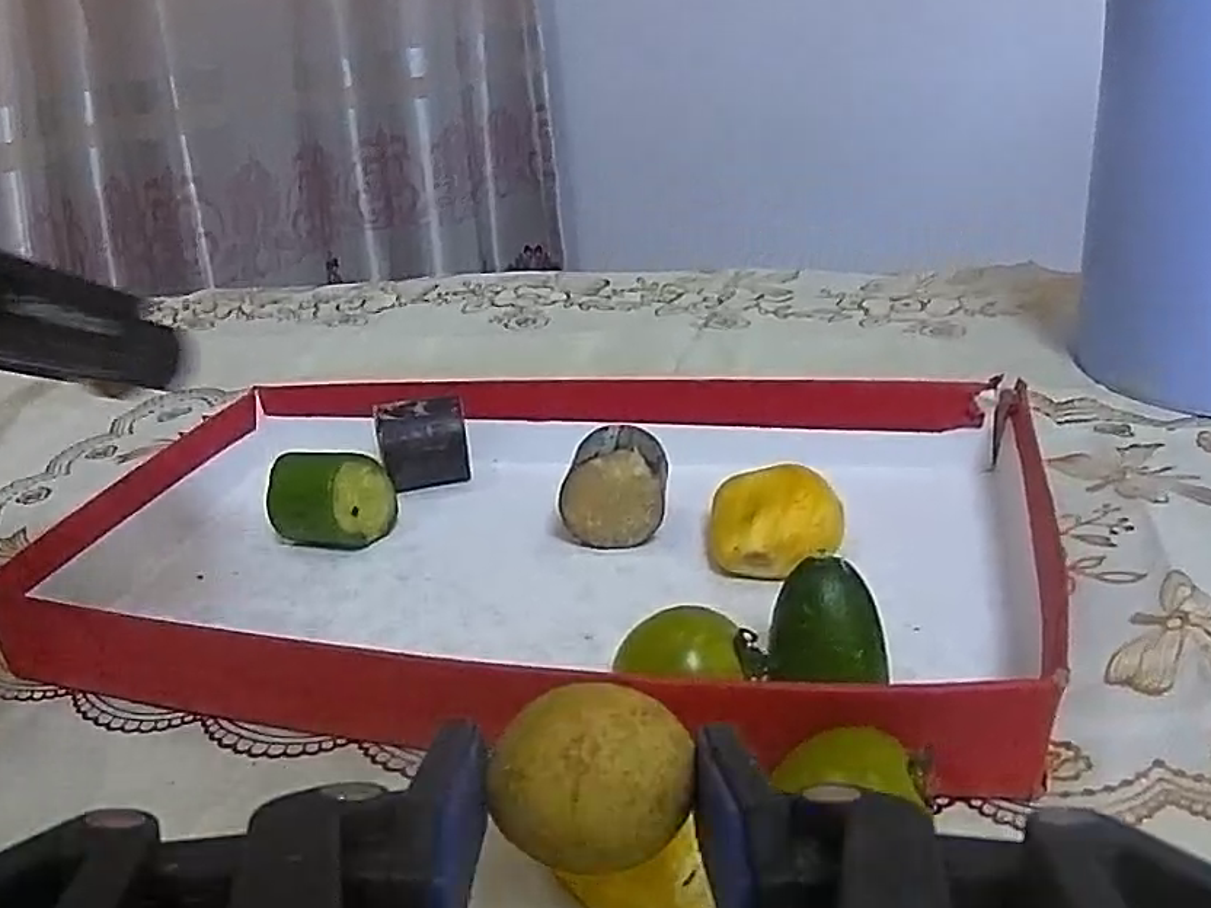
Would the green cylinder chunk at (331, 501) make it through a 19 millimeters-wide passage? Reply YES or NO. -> NO
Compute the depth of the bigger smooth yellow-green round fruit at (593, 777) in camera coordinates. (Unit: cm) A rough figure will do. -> 13 centimeters
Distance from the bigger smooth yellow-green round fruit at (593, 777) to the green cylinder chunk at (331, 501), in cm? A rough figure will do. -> 26 centimeters
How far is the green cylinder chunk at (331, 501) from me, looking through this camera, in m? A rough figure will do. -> 0.37 meters
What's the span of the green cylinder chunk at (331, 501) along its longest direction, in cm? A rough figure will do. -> 5 centimeters
